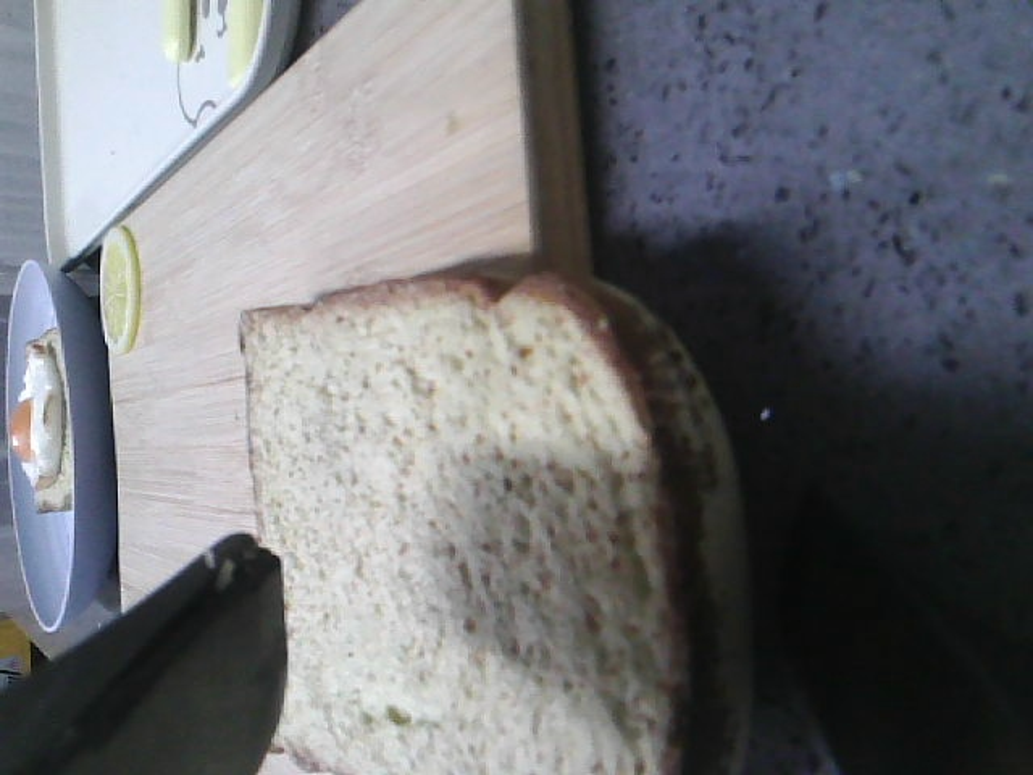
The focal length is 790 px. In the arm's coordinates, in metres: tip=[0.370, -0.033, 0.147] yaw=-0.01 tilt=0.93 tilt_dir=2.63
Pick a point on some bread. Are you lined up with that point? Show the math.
Bread: pixel (472, 499)
Going straight down, the gripper lands at: (564, 579)
Error right in the image ~ -0.022 m
Error up in the image ~ 0.011 m
Image right, in the arm's axes = (cos(yaw), sin(yaw)) = (cos(-0.01), sin(-0.01)) = (1.000, -0.010)
Image up, in the arm's axes = (-sin(yaw), cos(yaw)) = (0.010, 1.000)
Move = error right * image right + error up * image up = -0.022 * (1.000, -0.010) + 0.011 * (0.010, 1.000) = (-0.022, 0.011) m
Goal = tip + move = (0.370, -0.033) + (-0.022, 0.011) = (0.348, -0.022) m
Distance to move = sqrt((-0.022)**2 + 0.011**2) = 0.025 m
Lined up (within 0.02 m)? 0.025 >= 0.02, so no
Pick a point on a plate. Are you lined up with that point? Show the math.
Plate: pixel (76, 536)
Going straight down, the gripper lands at: (564, 579)
Error right in the image ~ -0.384 m
Error up in the image ~ -0.040 m, after correcting for the viewing angle (in raw pixels, the point is above the landing spot)
Image right, in the arm's axes = (cos(yaw), sin(yaw)) = (cos(-0.01), sin(-0.01)) = (1.000, -0.010)
Image up, in the arm's axes = (-sin(yaw), cos(yaw)) = (0.010, 1.000)
Move = error right * image right + error up * image up = -0.384 * (1.000, -0.010) + (-0.040) * (0.010, 1.000) = (-0.384, -0.036) m
Goal = tip + move = (0.370, -0.033) + (-0.384, -0.036) = (-0.014, -0.069) m
Distance to move = sqrt((-0.384)**2 + (-0.036)**2) = 0.386 m
Lined up (within 0.02 m)? 0.386 >= 0.02, so no
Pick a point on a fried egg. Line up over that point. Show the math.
Fried egg: pixel (37, 423)
Going straight down, the gripper lands at: (564, 579)
Error right in the image ~ -0.433 m
Error up in the image ~ 0.020 m
Image right, in the arm's axes = (cos(yaw), sin(yaw)) = (cos(-0.01), sin(-0.01)) = (1.000, -0.010)
Image up, in the arm's axes = (-sin(yaw), cos(yaw)) = (0.010, 1.000)
Move = error right * image right + error up * image up = -0.433 * (1.000, -0.010) + 0.020 * (0.010, 1.000) = (-0.433, 0.024) m
Goal = tip + move = (0.370, -0.033) + (-0.433, 0.024) = (-0.063, -0.009) m
Distance to move = sqrt((-0.433)**2 + 0.024**2) = 0.434 m
Lined up before the move (within 0.02 m)? 0.434 >= 0.02, so no
